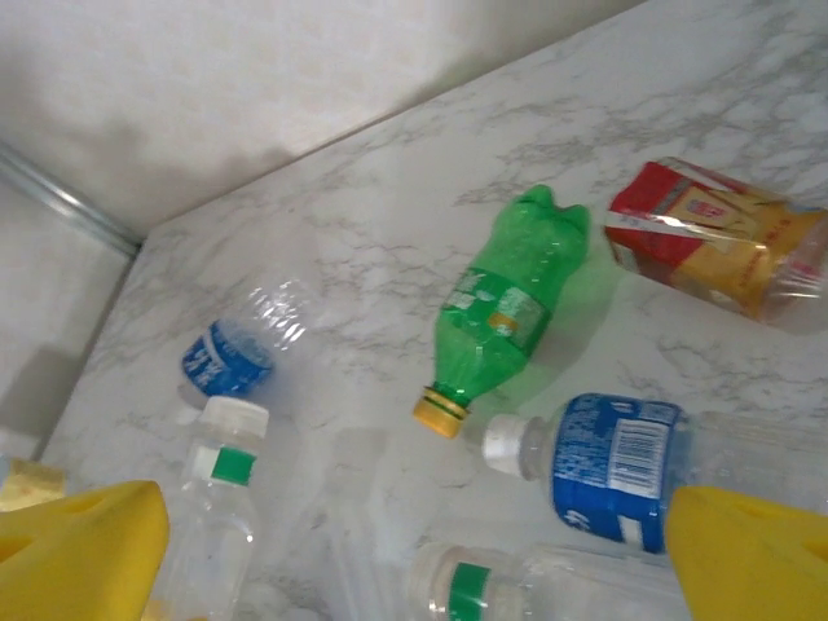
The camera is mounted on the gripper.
Were the white-capped bottle near column 611, row 458 exchanged with an item placed at the very middle of the picture, in which direction, right or left, would the white-capped bottle near column 611, row 458 be carried?
left

If a tool sits on the right side of the green bottle near column 493, row 320 in the camera's view and pushes it sideways, will the green bottle near column 493, row 320 move away from the gripper?
no

From the camera's view, which side of the gripper, left or right, is the same side the white-capped bottle near column 611, row 458 is on?
right

If a tool sits on the left side of the green bottle near column 493, row 320 in the camera's view and pushes it sideways, will the green bottle near column 493, row 320 move away from the gripper?
yes

